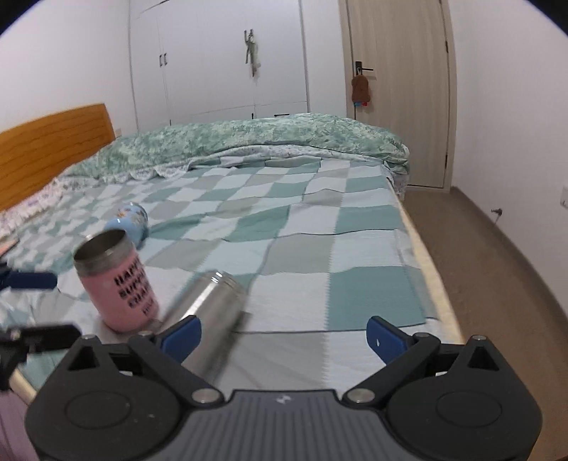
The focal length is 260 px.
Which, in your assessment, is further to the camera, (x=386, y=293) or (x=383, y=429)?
(x=386, y=293)

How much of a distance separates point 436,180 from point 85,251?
232.2cm

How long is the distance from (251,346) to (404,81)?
2.131m

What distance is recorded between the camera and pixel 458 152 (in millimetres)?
1697

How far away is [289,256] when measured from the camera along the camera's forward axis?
0.380m

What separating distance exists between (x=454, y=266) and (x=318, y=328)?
4.080 ft

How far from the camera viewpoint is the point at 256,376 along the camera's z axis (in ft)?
0.713

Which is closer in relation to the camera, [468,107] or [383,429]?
[383,429]

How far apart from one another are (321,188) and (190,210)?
0.321 meters

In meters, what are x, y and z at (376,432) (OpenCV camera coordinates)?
(0.019, 0.037, 0.044)

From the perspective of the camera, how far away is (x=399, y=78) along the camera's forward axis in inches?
60.69

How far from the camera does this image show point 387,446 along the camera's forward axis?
40 millimetres

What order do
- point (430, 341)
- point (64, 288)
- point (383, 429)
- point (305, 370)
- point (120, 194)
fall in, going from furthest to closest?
point (120, 194) → point (64, 288) → point (305, 370) → point (430, 341) → point (383, 429)

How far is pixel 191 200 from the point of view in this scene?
664 millimetres

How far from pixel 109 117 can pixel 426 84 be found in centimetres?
260.9

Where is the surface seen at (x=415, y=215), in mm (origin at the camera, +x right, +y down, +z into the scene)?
(895, -282, 1680)

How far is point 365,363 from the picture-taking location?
206mm

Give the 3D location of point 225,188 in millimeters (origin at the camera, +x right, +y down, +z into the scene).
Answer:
(-173, -192, 723)

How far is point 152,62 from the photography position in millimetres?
1730

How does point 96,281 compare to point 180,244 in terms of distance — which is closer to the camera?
point 96,281

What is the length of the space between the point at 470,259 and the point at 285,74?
1821 millimetres

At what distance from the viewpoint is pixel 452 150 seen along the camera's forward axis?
173.1 centimetres

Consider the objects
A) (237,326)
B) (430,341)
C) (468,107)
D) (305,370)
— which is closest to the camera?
(430,341)
